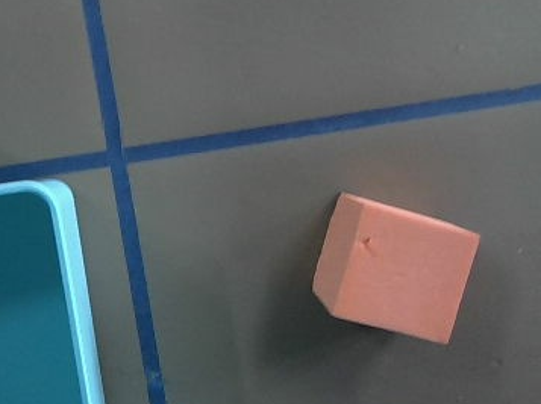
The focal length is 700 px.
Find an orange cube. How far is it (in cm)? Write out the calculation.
Pixel: (396, 268)
Edge pixels: (321, 250), (464, 290)
Span in the image = √((464 − 321)² + (290 − 250)²) = 148 px
True span ≈ 7.9 cm
Distance = focal length × true span ÷ span in the image = 700 × 7.9 ÷ 148 = 37.4 cm
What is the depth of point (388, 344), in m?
0.427
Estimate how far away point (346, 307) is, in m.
0.362
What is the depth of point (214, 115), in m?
0.412
